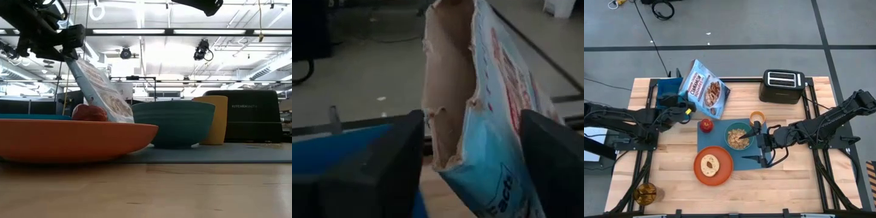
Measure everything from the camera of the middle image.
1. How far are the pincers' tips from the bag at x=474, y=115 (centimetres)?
2.0
